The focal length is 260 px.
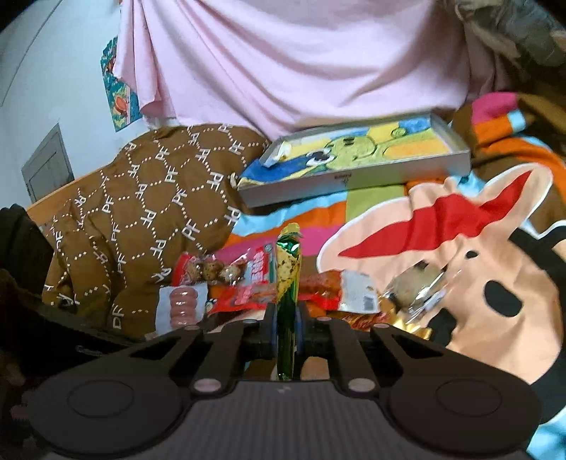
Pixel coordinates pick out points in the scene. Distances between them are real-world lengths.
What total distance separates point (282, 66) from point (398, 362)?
63.1cm

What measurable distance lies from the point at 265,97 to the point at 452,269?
0.529 metres

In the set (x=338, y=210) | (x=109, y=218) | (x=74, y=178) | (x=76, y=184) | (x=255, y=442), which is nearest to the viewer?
(x=255, y=442)

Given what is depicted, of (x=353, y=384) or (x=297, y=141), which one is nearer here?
(x=353, y=384)

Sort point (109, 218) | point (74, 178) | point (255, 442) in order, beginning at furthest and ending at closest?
point (74, 178), point (109, 218), point (255, 442)

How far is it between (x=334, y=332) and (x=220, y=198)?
37.8 centimetres

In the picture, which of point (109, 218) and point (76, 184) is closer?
point (109, 218)

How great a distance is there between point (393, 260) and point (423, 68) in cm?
46.9

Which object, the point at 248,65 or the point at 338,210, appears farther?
the point at 248,65

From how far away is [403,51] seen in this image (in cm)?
39.7

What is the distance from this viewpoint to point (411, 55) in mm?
400

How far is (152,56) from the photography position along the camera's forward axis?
1.769 ft

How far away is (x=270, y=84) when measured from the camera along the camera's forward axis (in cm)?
51.4

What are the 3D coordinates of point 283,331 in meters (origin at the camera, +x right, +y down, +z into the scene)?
(-0.001, 0.039, 0.117)

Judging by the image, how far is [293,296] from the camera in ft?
0.382

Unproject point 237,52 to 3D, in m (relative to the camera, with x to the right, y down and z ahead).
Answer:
(-0.115, -0.469, 0.502)

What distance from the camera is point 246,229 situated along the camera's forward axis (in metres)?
0.422

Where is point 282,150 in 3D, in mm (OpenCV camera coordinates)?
(-4, -210, 553)

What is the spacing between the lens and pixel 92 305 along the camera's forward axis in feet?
0.909

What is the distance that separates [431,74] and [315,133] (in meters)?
0.309

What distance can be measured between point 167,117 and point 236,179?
1.500 ft

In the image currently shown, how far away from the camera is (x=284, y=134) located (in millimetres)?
566

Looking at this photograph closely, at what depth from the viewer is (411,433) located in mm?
36
